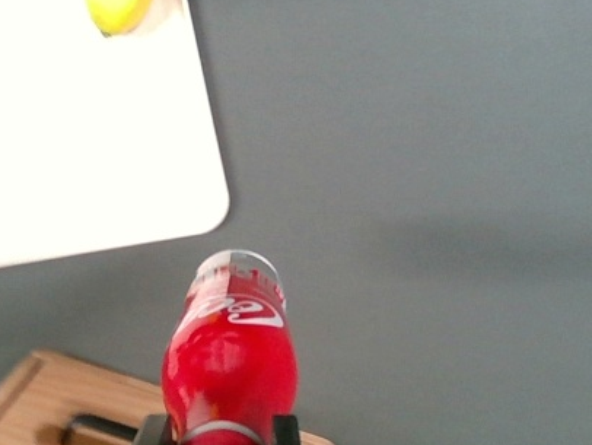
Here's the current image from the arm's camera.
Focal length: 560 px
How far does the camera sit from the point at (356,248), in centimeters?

approx. 54.1 cm

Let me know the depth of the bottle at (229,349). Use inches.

approx. 7.5 in

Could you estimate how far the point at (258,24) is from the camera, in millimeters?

approx. 482 mm

